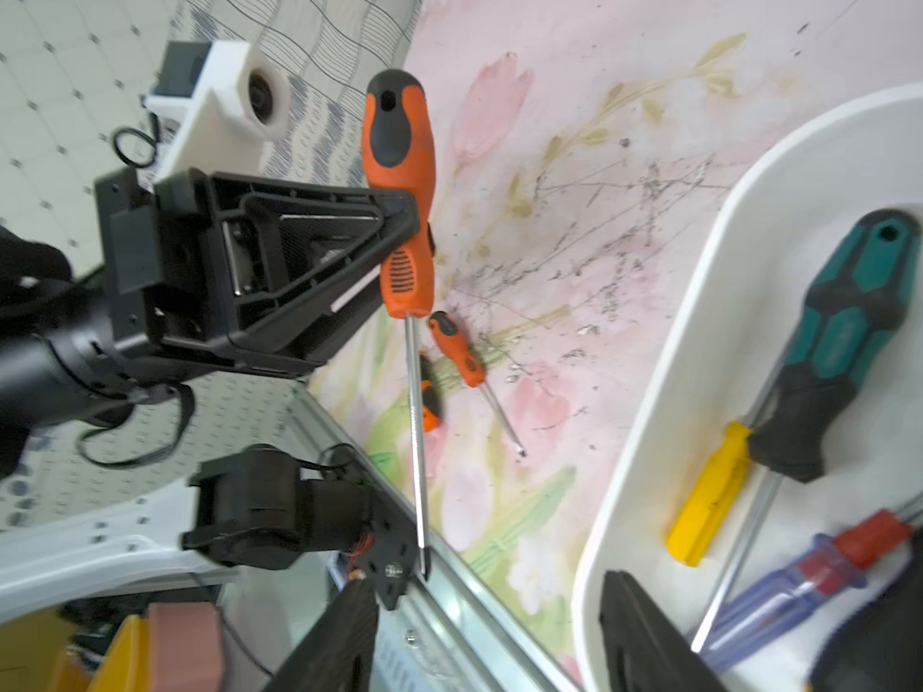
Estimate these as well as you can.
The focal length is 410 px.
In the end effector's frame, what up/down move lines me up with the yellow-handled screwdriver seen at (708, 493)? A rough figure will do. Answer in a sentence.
The gripper should go 2 inches down.
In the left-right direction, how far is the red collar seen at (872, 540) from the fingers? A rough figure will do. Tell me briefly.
Approximately 6 inches right.
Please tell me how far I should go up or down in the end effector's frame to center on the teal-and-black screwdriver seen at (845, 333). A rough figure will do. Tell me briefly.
Estimate: 1 inch up.
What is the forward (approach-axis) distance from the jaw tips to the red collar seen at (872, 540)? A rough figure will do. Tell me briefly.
The red collar seen at (872, 540): 2 inches.
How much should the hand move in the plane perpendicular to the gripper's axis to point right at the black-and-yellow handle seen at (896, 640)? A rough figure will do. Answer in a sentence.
You'd go 6 inches right and 2 inches down.
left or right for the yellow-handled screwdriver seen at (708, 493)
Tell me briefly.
Looks like right.
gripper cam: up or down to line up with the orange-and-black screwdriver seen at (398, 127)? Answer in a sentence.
Nudge it up.
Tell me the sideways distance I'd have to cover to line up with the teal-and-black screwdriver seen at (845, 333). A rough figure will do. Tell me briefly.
Something like 6 inches right.
